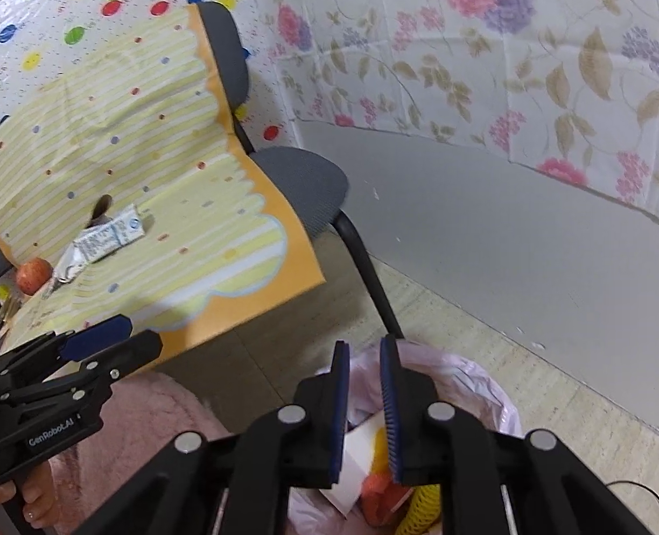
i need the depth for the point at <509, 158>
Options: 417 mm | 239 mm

417 mm

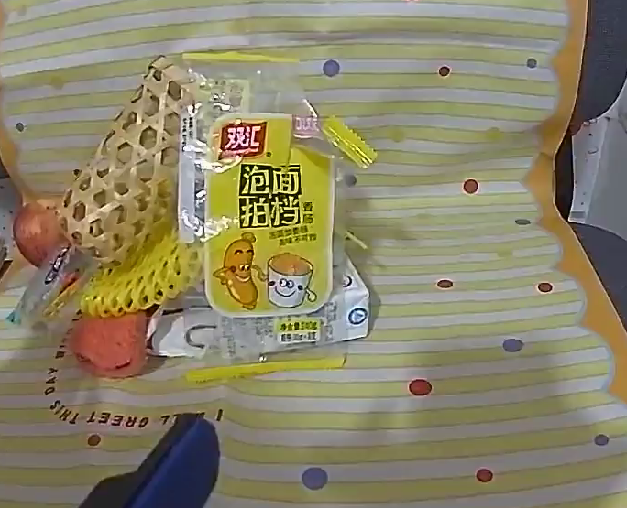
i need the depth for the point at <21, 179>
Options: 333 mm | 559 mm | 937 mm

559 mm

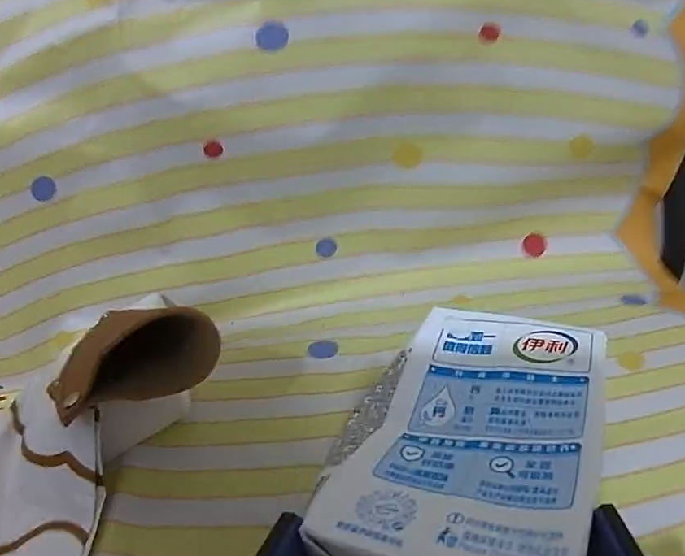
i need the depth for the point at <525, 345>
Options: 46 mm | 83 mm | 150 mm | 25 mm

150 mm

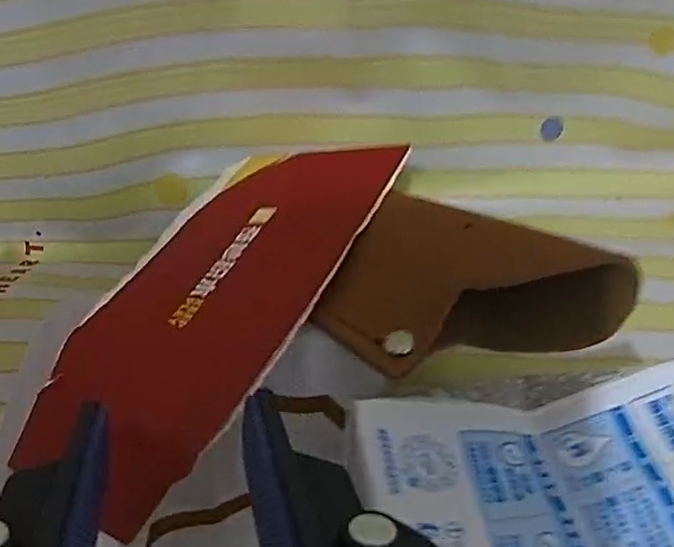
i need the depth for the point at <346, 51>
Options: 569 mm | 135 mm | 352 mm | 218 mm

218 mm

